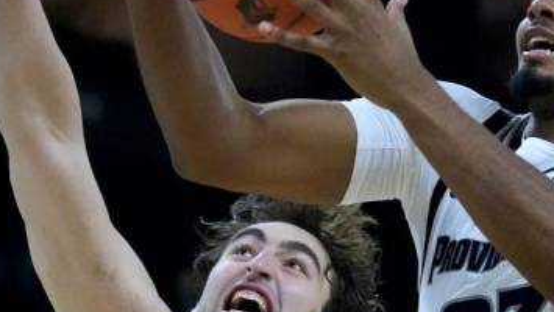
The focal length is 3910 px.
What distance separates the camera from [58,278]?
32.4 feet

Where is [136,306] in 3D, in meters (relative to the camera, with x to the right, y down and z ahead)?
(-0.37, 0.40, 10.26)

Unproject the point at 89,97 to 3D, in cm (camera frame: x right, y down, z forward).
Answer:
(-157, -49, 3280)

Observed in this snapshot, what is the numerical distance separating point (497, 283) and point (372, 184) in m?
0.70

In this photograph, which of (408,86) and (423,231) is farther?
(423,231)

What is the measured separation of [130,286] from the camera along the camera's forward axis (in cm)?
1019

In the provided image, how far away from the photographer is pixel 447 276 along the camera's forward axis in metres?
8.05

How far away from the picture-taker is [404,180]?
8504 millimetres

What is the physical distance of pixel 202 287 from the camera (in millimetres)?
12510

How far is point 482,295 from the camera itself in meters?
7.89

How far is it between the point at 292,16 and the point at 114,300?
3068mm

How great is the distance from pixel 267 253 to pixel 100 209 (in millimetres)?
1194

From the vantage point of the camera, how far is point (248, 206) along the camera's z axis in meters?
11.9

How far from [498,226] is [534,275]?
0.39 ft

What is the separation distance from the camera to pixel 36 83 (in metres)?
9.67

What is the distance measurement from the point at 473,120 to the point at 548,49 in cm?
126

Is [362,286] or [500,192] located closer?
[500,192]

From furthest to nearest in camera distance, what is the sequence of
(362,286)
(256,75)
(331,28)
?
(256,75)
(362,286)
(331,28)

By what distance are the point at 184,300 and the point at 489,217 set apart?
2115 centimetres

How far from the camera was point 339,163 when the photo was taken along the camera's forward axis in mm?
8421

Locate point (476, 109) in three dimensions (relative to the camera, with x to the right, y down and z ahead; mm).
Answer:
(436, -101, 8531)

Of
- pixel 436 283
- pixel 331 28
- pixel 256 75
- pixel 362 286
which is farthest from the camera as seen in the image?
pixel 256 75
